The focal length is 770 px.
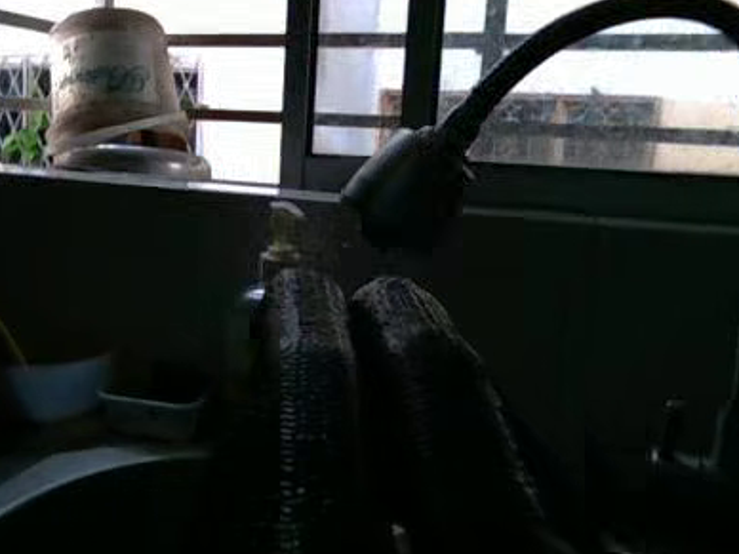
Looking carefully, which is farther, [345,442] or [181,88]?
[181,88]

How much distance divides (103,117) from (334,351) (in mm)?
777

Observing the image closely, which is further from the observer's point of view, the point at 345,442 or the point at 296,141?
the point at 296,141

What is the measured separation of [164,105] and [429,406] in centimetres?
80.1

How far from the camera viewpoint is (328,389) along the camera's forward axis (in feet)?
0.237

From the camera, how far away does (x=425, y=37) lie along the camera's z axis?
683mm

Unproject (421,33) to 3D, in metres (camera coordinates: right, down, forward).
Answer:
(0.045, -0.215, 0.683)

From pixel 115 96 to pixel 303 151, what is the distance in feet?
0.717

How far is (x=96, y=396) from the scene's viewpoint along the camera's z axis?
0.609 metres

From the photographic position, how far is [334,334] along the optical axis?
83 millimetres

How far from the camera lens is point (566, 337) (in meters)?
0.555

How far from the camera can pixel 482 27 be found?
2.208 ft

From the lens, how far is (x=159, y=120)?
80.4 cm

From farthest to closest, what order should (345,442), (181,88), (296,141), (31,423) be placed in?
(181,88)
(296,141)
(31,423)
(345,442)

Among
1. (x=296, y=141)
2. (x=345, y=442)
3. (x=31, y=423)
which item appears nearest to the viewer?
(x=345, y=442)

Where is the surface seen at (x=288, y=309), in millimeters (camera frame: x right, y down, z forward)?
(-9, 4, 87)

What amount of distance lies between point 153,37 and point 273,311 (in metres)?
0.805

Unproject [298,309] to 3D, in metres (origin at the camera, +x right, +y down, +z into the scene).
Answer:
(-0.008, 0.004, 0.087)

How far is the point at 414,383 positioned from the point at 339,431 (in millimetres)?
11

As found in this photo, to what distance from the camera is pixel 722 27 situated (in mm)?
404

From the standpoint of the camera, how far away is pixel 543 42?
1.214ft

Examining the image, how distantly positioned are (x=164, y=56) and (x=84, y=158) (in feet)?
0.490

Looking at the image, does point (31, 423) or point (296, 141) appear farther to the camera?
point (296, 141)
